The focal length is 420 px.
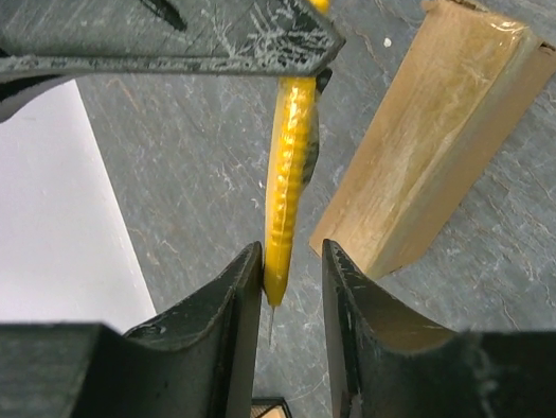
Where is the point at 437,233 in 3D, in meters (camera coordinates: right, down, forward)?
(0.127, 0.020, 0.325)

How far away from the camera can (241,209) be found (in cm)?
49.5

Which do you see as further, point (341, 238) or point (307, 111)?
point (341, 238)

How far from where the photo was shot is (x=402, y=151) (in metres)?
0.236

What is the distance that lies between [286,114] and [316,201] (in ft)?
1.008

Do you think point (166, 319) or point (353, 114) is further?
point (353, 114)

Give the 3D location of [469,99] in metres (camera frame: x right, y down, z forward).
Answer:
(0.097, -0.055, 0.203)

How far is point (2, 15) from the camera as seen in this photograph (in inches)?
3.73

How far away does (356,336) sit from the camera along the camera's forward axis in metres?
0.069

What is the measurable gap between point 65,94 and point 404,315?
0.849 metres

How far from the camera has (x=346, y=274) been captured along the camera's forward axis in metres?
0.109

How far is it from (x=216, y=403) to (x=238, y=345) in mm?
20

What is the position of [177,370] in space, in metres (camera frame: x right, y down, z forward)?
(-0.012, 0.019, 0.049)

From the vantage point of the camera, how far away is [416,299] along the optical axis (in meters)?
0.353

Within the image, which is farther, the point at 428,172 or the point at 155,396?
the point at 428,172

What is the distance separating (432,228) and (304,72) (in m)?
0.236

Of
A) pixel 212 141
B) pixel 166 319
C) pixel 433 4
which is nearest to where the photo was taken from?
pixel 166 319

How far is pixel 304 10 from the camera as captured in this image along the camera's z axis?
0.093 m

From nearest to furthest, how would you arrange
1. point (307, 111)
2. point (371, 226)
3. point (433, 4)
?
point (307, 111)
point (433, 4)
point (371, 226)

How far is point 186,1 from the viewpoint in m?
0.094

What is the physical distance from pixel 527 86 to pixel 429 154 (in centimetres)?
7.3

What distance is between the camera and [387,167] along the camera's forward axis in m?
0.245

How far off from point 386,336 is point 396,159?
7.27 inches
